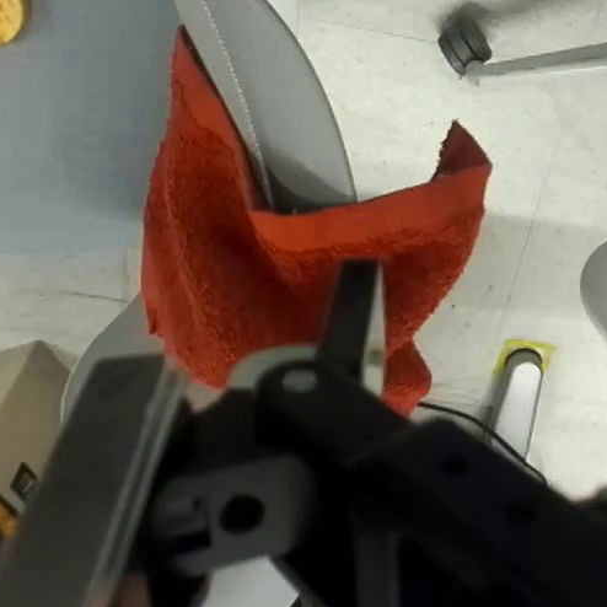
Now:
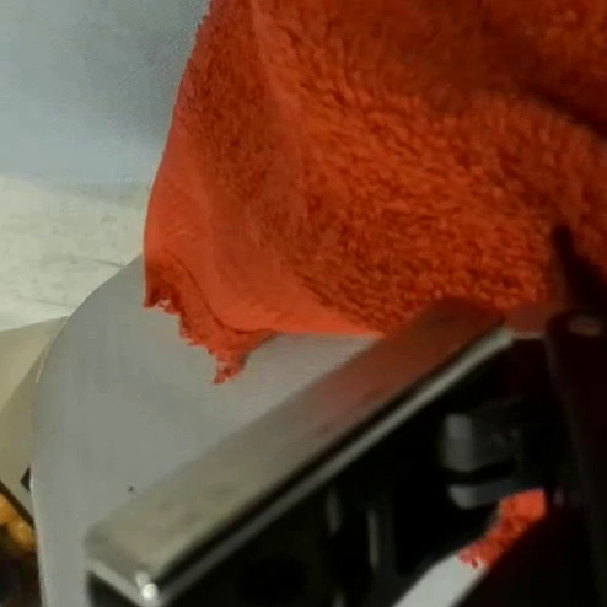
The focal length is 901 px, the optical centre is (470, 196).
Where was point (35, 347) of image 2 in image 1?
[13, 368]
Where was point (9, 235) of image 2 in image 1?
out of view
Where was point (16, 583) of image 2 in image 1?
hidden
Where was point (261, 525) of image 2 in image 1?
on the gripper
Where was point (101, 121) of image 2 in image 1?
[71, 205]
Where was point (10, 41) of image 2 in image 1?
out of view
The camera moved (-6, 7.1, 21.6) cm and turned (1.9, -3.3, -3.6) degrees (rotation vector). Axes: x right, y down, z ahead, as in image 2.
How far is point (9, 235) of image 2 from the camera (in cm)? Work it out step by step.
Match in image 1: out of view, so can't triangulate
Depth ~ 124.2 cm
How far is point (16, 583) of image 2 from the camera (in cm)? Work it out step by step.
Match in image 1: hidden, so can't triangulate
Depth ~ 120.7 cm
